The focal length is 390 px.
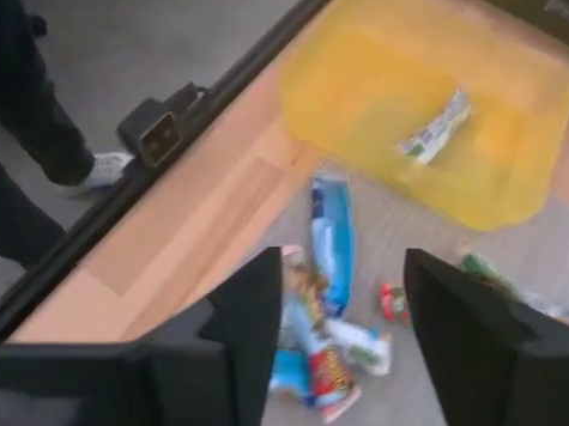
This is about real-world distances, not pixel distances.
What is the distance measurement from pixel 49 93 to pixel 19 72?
0.098 meters

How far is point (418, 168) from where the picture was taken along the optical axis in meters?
0.333

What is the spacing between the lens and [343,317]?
0.335 meters

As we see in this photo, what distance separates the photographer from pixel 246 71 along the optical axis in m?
0.437

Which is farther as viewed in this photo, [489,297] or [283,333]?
[283,333]

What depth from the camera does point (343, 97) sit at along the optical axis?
0.430 metres

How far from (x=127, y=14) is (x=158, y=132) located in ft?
4.342

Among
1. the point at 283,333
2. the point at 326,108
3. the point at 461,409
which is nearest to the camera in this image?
the point at 461,409

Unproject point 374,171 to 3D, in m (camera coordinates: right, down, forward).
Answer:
(0.090, -0.041, 0.380)

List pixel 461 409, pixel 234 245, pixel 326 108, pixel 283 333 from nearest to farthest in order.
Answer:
pixel 461 409
pixel 283 333
pixel 234 245
pixel 326 108

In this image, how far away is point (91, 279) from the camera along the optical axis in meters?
0.343

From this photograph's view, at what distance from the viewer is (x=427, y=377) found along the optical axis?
31.9cm

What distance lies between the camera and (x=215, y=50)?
1.370 m

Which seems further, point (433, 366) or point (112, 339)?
point (112, 339)

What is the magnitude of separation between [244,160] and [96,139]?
1.002 metres

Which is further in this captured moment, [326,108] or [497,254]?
[326,108]

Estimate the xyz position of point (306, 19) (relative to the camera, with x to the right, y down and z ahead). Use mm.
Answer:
(27, -239, 472)

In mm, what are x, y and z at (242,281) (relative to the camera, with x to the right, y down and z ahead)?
(-9, 15, 85)

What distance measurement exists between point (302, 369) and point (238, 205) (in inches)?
6.32

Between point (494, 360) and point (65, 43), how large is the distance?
63.90 inches

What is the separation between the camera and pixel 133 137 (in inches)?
13.15

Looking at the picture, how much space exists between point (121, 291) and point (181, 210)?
0.288ft

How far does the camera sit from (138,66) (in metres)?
1.328
